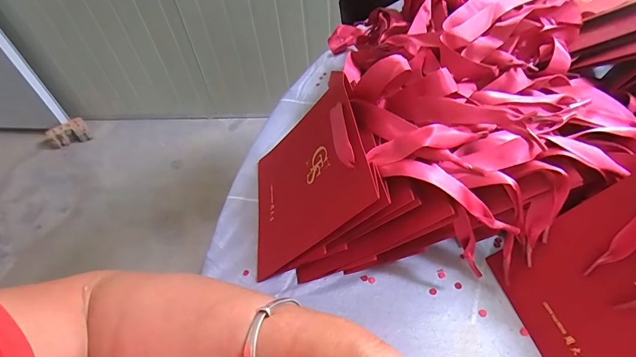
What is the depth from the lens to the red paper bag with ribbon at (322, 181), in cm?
30.1
